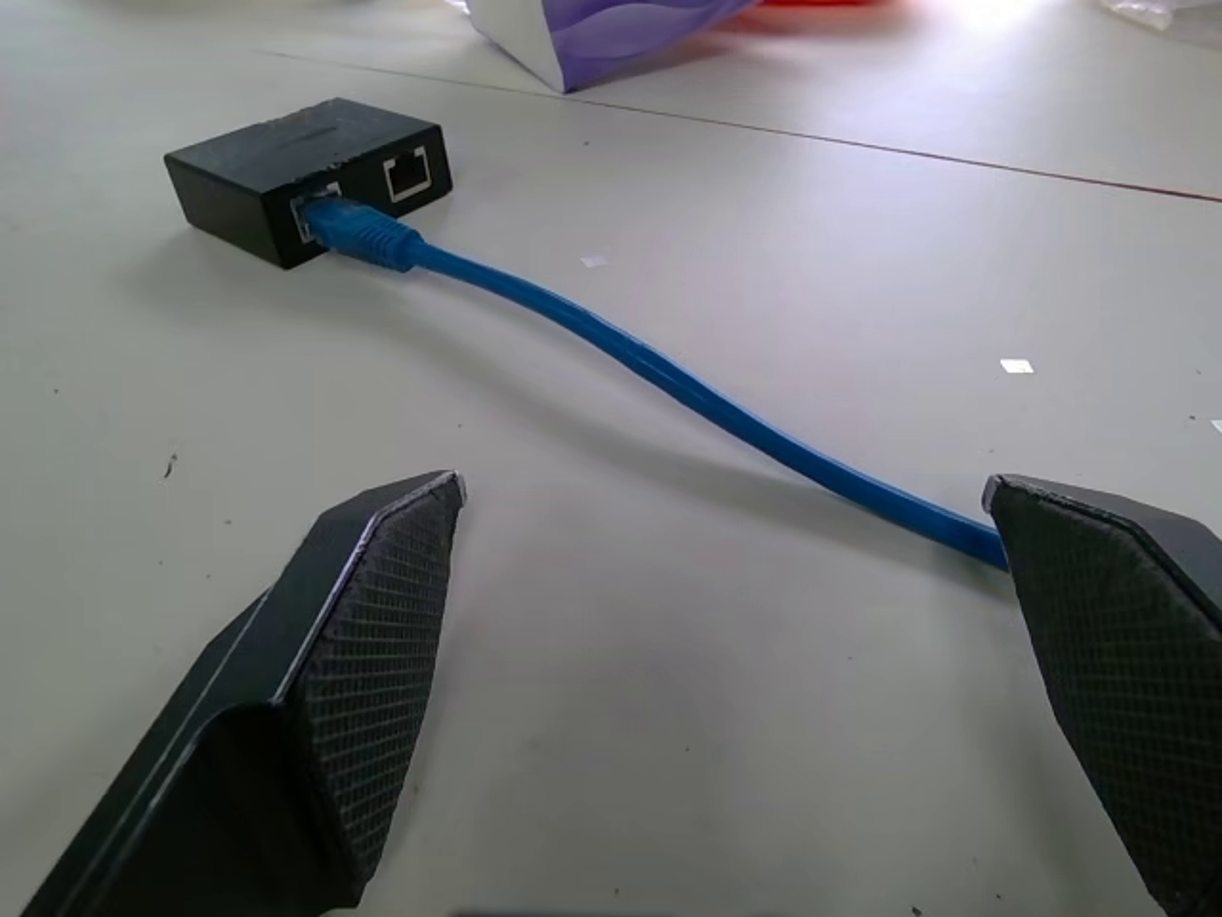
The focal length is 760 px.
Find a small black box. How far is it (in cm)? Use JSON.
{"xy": [243, 182], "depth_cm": 16.9}
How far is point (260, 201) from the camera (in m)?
0.17
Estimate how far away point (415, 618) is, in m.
0.08
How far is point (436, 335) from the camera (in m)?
0.15
